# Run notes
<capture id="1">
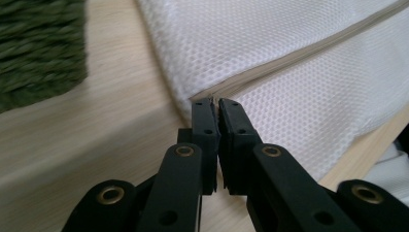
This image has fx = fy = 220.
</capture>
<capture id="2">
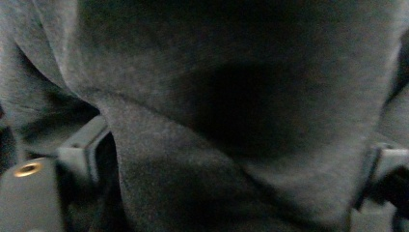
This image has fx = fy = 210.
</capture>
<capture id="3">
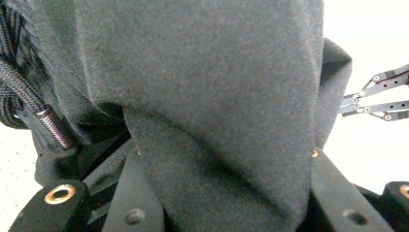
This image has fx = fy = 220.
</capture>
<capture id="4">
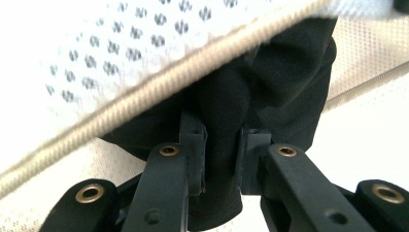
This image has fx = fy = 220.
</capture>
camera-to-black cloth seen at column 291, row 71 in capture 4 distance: 9.5cm.
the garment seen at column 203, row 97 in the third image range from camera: 5.7cm.
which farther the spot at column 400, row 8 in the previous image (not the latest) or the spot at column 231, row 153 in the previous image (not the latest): The spot at column 400, row 8 in the previous image (not the latest).
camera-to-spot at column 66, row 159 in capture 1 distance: 9.6cm.
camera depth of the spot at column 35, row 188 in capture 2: 5.8cm.
